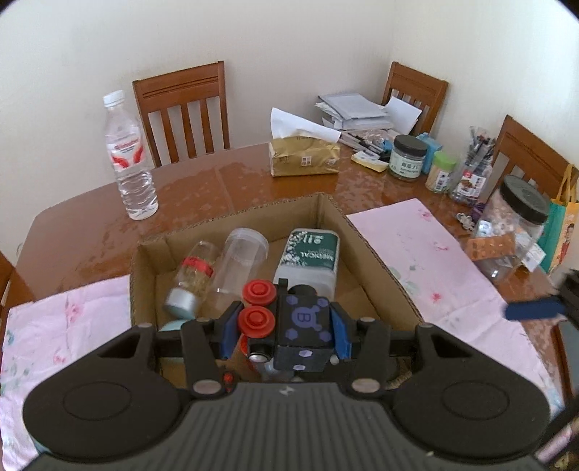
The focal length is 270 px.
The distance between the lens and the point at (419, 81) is 1029 mm.
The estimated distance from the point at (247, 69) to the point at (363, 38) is 644 mm.
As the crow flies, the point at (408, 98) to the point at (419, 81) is 126 mm.
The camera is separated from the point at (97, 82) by 744 mm.
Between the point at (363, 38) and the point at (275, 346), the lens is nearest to the point at (275, 346).
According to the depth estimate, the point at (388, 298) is 256 mm from the camera.
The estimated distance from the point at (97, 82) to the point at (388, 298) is 1224 mm.
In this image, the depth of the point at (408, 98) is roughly 1145 mm.
